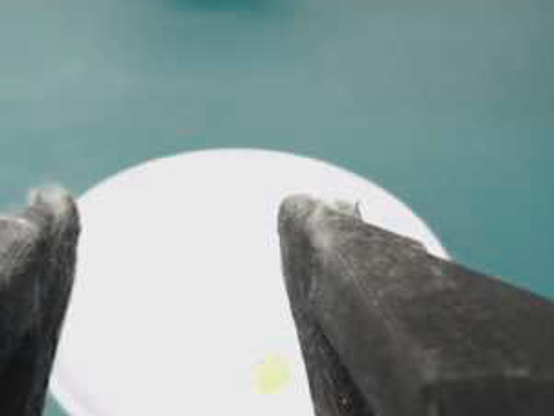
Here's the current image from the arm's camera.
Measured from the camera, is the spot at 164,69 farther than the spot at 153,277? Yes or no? Yes.
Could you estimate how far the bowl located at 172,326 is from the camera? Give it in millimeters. Approximately 462 millimeters.
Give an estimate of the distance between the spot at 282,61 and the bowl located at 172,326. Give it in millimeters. Approximately 210 millimeters.
